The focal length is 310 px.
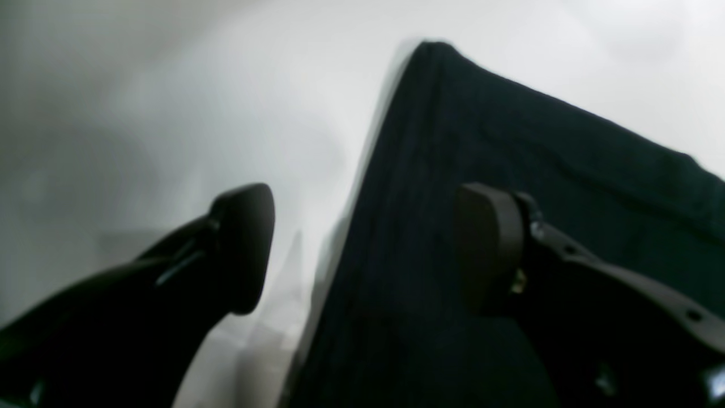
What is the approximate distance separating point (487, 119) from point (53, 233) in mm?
247

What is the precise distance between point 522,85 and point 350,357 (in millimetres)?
180

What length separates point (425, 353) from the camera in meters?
0.16

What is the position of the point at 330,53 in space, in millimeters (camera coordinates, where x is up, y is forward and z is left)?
(90, 180, 22)

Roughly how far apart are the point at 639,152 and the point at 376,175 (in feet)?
0.51

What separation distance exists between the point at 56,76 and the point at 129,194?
8.1cm

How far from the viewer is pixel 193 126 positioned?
17.3cm

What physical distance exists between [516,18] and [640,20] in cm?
7.9

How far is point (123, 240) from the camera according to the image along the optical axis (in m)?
0.17

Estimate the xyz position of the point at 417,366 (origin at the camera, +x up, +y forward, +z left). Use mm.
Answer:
(-83, 159, -25)

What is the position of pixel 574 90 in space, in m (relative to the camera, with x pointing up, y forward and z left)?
(0.069, 0.180, -0.121)

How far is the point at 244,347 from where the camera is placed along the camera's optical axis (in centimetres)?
16.0

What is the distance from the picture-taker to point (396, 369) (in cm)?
15.9

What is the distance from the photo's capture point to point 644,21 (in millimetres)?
187

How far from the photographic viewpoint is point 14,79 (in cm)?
16.9

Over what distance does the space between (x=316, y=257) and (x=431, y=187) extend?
0.07 m

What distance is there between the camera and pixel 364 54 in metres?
0.18

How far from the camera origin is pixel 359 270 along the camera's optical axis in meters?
0.17
